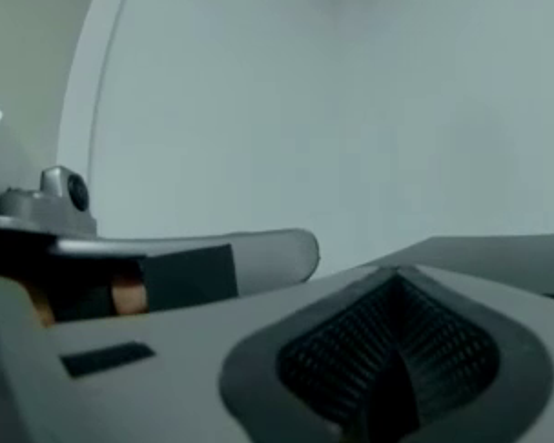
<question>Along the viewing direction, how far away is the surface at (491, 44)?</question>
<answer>0.542 m</answer>
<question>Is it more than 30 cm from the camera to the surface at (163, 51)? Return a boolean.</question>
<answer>true</answer>
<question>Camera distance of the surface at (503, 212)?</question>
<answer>0.635 m</answer>
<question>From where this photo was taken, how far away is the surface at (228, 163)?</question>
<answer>0.979 m</answer>
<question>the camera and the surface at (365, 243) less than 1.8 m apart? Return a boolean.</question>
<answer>true</answer>
